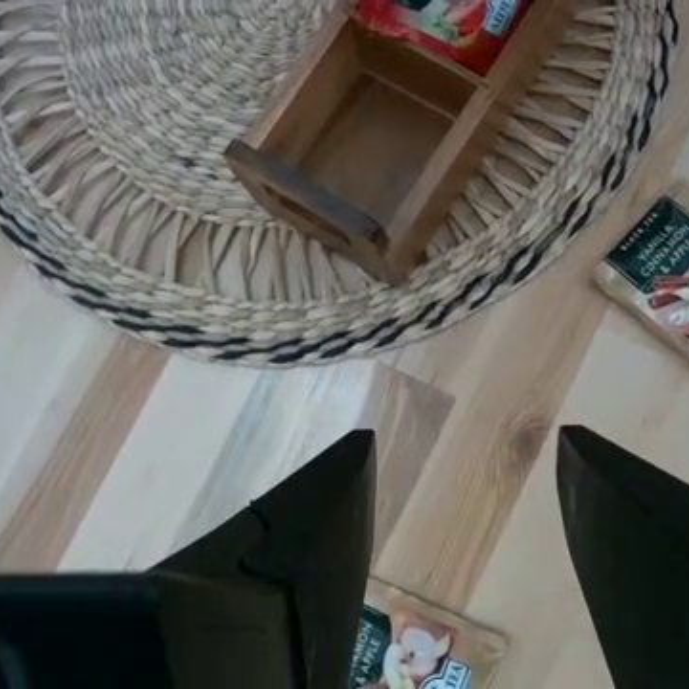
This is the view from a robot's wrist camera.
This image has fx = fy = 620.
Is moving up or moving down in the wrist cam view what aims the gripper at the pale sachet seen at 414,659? down
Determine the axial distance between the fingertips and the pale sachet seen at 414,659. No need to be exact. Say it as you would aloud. one hundred seven millimetres
